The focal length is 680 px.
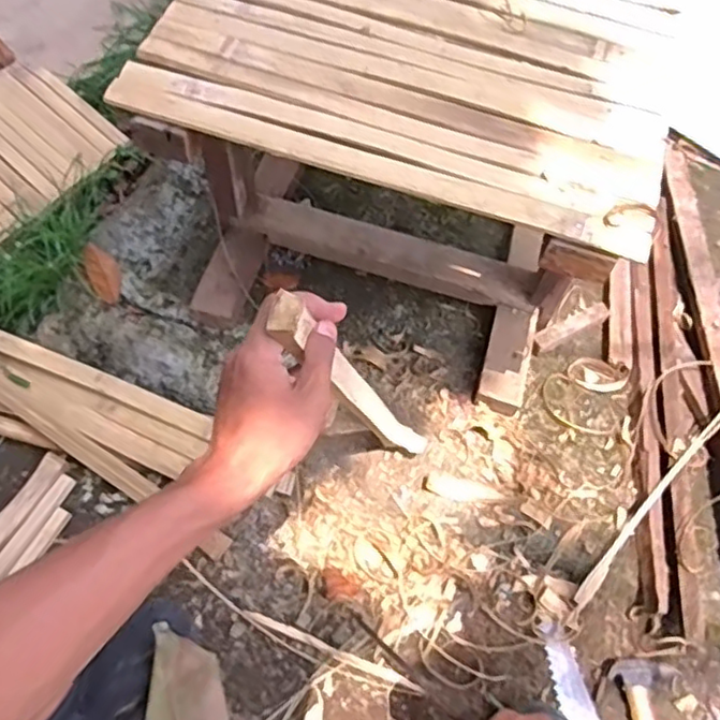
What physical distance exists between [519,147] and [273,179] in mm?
486

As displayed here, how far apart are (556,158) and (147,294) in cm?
59.3

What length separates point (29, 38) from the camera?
120.9 cm

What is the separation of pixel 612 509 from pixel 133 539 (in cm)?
63.5

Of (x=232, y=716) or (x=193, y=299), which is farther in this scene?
(x=193, y=299)

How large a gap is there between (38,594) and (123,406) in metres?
0.557

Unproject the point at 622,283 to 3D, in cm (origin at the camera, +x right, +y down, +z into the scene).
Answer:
(37.4, -10.9, 96.2)

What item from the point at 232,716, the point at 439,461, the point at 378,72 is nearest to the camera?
the point at 378,72

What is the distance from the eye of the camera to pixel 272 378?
17.06 inches

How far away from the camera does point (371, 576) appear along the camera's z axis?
2.765ft

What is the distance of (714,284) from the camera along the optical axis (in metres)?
0.959

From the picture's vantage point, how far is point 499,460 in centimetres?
86.9

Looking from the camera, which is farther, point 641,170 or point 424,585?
point 424,585

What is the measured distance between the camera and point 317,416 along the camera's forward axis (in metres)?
0.443

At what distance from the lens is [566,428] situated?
897 mm

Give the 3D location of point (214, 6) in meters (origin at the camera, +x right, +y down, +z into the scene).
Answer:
(-0.146, -0.354, 0.670)

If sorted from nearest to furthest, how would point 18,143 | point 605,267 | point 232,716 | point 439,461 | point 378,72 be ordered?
point 605,267
point 378,72
point 232,716
point 439,461
point 18,143

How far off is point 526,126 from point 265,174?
1.635 feet

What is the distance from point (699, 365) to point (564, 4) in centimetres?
50.0

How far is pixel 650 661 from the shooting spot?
0.801m

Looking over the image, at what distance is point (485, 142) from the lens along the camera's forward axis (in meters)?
0.628

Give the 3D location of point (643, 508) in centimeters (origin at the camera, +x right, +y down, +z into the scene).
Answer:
(34.0, 17.7, 82.6)

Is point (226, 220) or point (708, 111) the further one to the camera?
point (708, 111)
